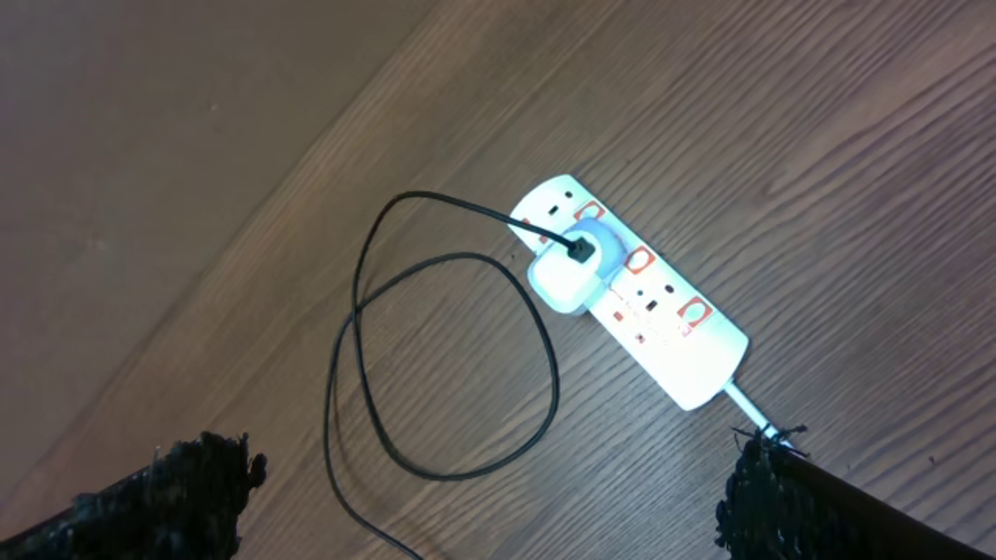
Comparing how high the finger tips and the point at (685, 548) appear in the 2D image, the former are higher.
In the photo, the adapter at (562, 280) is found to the right of the gripper.
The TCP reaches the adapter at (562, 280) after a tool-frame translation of 4.7 cm right, 8.0 cm down and 25.5 cm forward.
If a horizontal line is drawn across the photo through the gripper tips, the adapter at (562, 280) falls above it.
